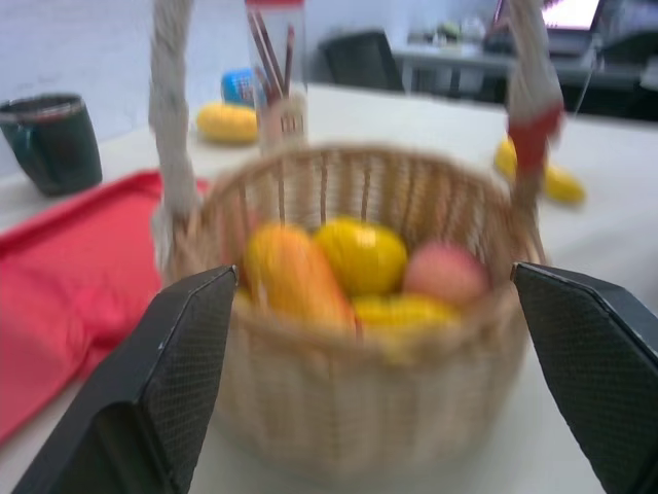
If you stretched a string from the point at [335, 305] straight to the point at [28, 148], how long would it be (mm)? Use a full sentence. In the real scene, the point at [335, 305] and the point at [28, 148] are separated by 435 mm, point to point.
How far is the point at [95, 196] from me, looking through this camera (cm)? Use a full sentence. In this image, the depth of the point at [95, 196] is roughly 44.1 cm.
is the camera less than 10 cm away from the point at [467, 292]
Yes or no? no
